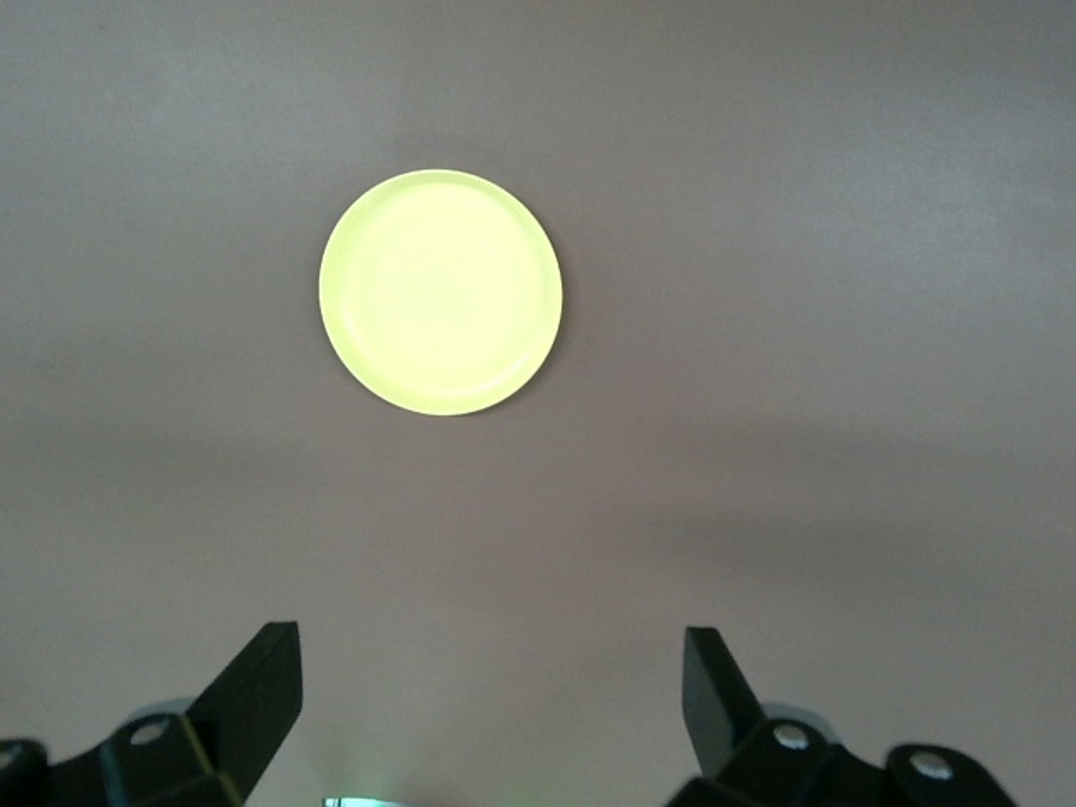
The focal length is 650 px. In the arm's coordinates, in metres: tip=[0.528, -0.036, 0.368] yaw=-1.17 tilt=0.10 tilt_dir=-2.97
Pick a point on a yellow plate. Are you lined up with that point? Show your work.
Yellow plate: pixel (439, 293)
Where the gripper would land: (534, 382)
Offset right in the picture ≈ -0.074 m
Offset up in the picture ≈ 0.072 m
Picture right, in the arm's axes = (cos(yaw), sin(yaw)) = (cos(-1.17), sin(-1.17)) = (0.390, -0.921)
Picture up, in the arm's axes = (-sin(yaw), cos(yaw)) = (0.921, 0.390)
Move = offset right * picture right + offset up * picture up = -0.074 * (0.390, -0.921) + 0.072 * (0.921, 0.390) = (0.037, 0.096) m
New position = tip + move = (0.528, -0.036) + (0.037, 0.096) = (0.565, 0.060) m
Distance to move = sqrt(0.037^2 + 0.096^2) = 0.103 m
Lined up (within 0.02 m)? 0.103 >= 0.02, so no
